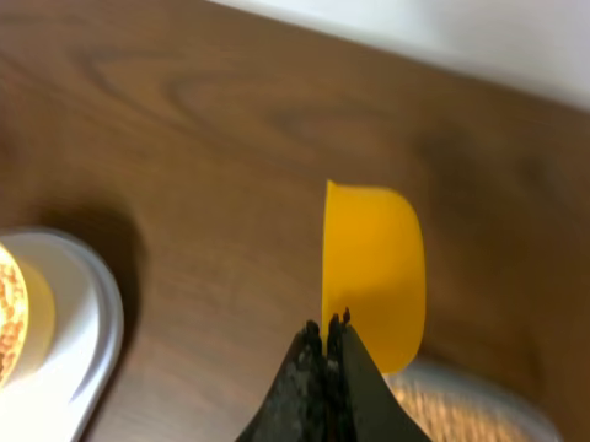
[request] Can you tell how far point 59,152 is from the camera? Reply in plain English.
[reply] Roughly 14.5 inches from the viewpoint.
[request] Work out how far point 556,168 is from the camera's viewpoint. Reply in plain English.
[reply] It's about 13.6 inches away.
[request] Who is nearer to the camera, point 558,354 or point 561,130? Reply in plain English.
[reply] The closer one is point 558,354.
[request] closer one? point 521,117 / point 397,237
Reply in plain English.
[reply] Point 397,237 is the nearer one.
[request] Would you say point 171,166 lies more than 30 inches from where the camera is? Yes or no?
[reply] no
